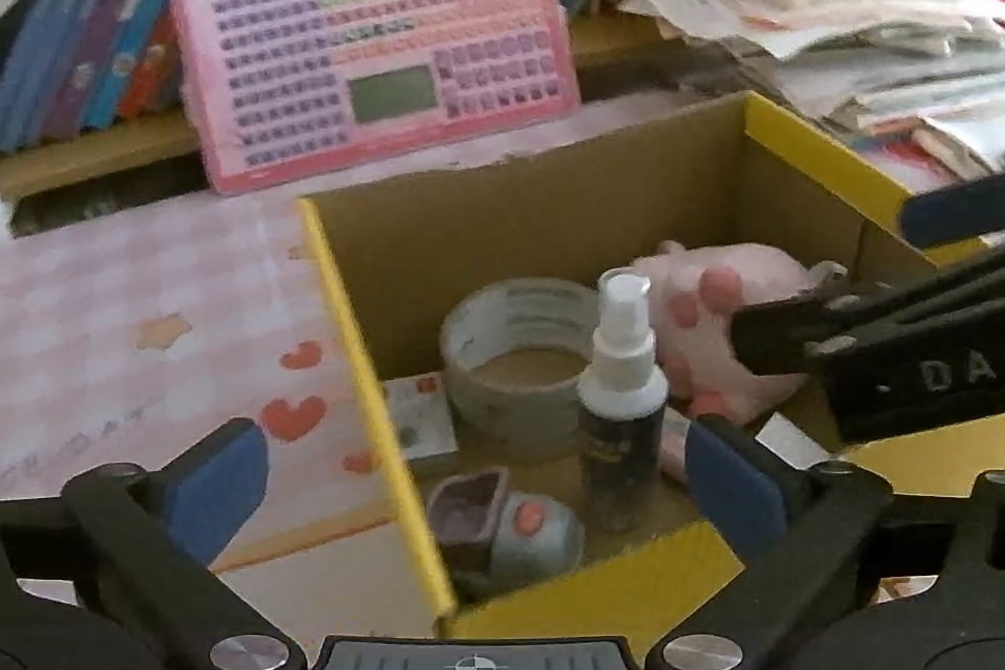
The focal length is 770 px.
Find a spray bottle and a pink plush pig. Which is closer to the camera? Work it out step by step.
Spray bottle: pixel (622, 388), depth ≈ 26.7 cm
Pink plush pig: pixel (697, 291), depth ≈ 32.5 cm
Compare the depths: 26.7 < 32.5
Answer: spray bottle
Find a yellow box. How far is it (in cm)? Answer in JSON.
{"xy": [737, 169], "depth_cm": 40.2}
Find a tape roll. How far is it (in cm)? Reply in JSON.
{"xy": [502, 319], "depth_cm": 39.4}
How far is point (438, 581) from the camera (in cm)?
16.8
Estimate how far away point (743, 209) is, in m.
0.411
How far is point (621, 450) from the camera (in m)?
0.277
